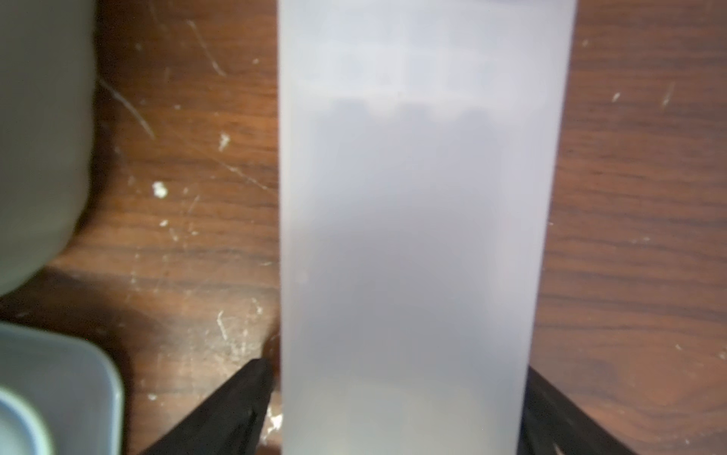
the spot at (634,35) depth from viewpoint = 3.4 inches
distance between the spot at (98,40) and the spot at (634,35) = 6.9 inches
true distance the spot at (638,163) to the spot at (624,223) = 0.8 inches
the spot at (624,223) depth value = 3.6 inches
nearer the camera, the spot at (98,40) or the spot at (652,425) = the spot at (98,40)
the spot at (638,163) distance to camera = 3.6 inches
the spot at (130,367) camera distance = 3.7 inches
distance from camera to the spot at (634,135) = 3.5 inches
